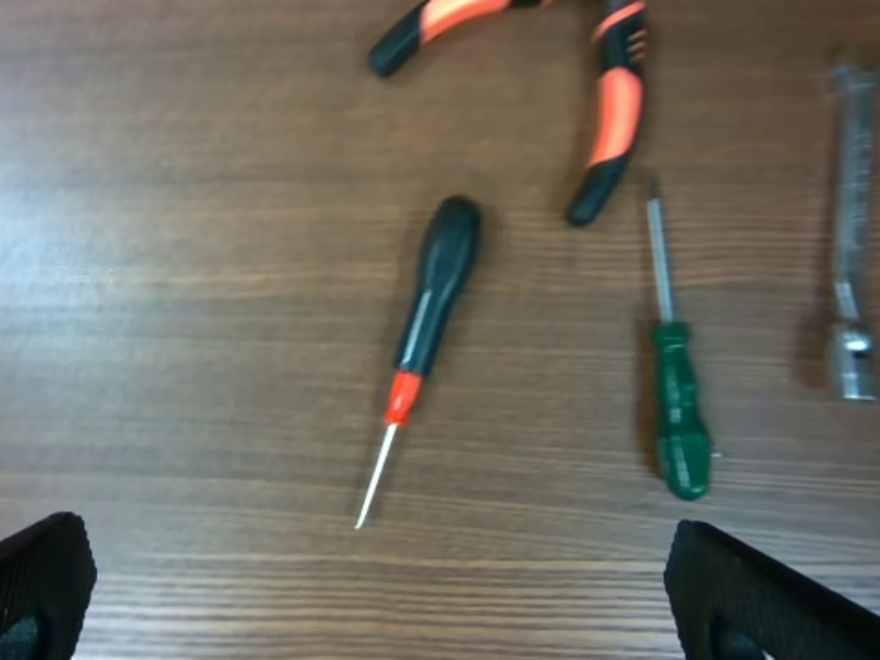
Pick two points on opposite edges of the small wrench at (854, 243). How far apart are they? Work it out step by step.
Real size ≈ 14.1 cm
Edges: (853, 400), (856, 63)
Apparent size = sqrt((856 - 853)^2 + (400 - 63)^2) = 337 px
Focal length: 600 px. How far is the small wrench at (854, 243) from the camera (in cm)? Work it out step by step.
Depth = focal length * real size / apparent size = 600 * 14.1 / 337 = 25.1 cm
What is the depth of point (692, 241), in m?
0.253
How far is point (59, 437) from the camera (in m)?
0.276
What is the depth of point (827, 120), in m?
0.249
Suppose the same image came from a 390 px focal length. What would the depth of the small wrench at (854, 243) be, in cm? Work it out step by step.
Depth = focal length * real size / apparent size = 390 * 14.1 / 337 = 16.3 cm
